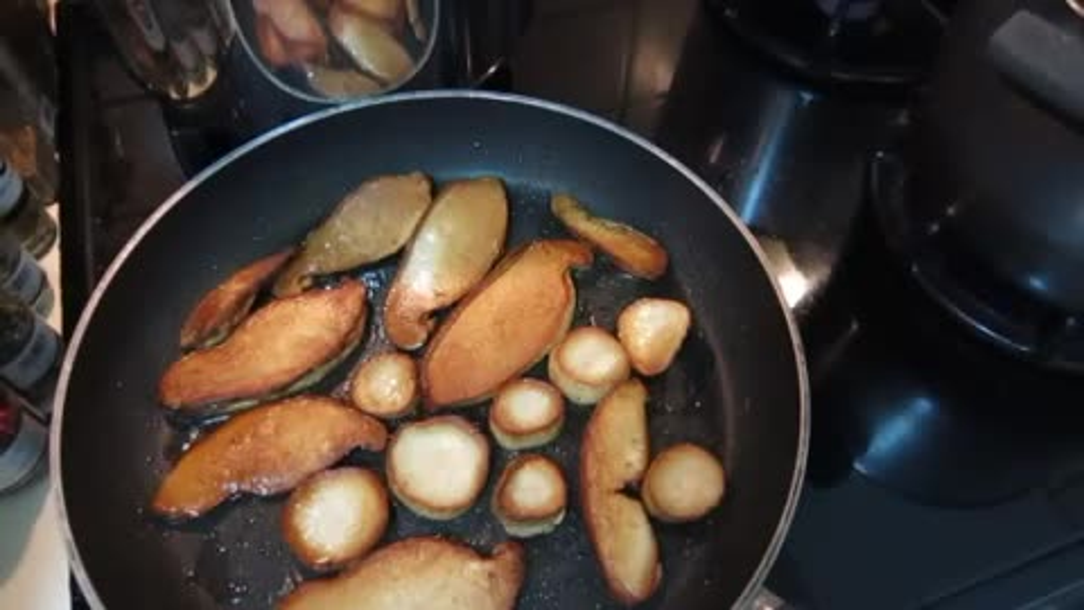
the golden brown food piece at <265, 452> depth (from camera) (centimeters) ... 51.4
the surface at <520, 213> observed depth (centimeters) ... 58.7
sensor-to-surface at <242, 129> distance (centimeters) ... 57.2
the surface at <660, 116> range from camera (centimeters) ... 60.5
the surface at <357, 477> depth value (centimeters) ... 51.3
